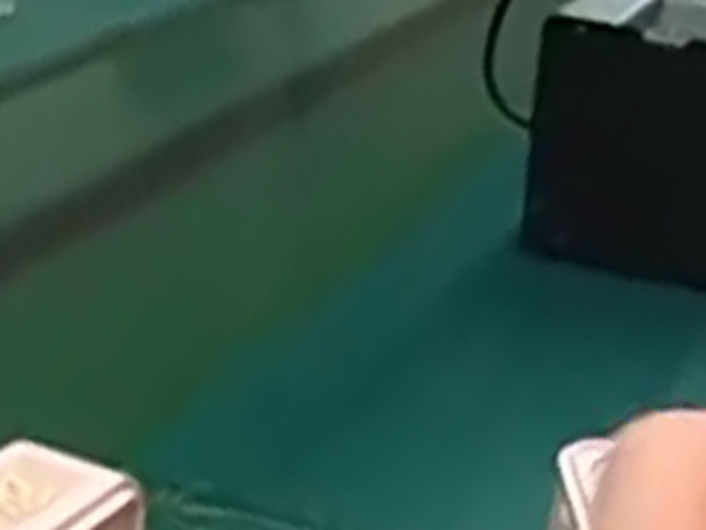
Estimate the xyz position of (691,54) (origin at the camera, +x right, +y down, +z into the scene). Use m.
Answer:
(0.185, -0.116, 0.949)

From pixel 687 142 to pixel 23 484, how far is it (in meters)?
0.520

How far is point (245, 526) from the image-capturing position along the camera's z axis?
70.9 cm

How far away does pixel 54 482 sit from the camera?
0.538m

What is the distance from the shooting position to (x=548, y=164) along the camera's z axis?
991 millimetres

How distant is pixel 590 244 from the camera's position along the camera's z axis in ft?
3.239

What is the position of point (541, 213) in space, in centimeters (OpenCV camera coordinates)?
(10.8, -3.0, 99.9)

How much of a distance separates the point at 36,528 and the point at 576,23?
1.785 feet

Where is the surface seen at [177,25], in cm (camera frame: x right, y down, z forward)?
(-17.7, -24.6, 186.3)

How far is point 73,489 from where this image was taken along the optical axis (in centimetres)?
54.0

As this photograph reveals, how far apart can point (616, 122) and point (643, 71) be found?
0.105 ft

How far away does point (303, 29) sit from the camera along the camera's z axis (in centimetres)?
190.8

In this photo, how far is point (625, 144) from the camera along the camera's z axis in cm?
96.7

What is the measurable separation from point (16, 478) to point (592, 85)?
20.32 inches

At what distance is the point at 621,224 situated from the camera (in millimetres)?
975

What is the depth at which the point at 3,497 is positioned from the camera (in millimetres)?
528
